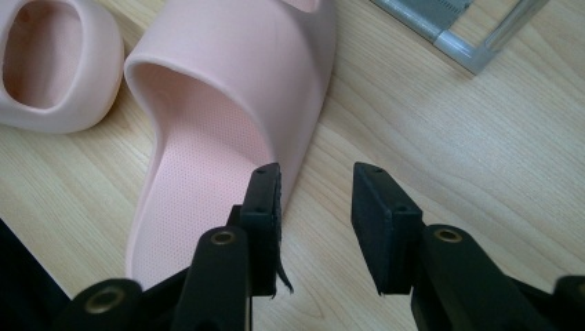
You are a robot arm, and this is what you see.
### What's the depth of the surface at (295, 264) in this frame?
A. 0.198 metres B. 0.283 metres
A

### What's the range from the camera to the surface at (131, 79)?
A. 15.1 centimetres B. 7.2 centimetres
A

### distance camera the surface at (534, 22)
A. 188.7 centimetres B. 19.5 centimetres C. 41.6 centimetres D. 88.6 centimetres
B

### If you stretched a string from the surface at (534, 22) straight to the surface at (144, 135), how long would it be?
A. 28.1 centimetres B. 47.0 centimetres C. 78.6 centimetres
A

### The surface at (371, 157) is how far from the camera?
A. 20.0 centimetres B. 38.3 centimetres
A

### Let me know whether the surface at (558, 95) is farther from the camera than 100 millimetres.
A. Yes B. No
A

